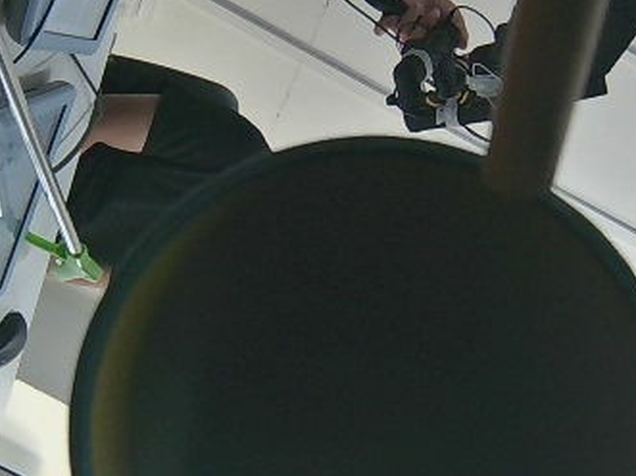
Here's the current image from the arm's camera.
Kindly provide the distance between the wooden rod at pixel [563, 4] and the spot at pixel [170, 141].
approx 163.4 centimeters
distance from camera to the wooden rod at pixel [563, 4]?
Maybe 10.0 centimeters.
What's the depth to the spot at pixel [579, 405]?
Looks like 13.8 centimeters.
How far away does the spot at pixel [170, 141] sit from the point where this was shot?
That's 169.8 centimeters.
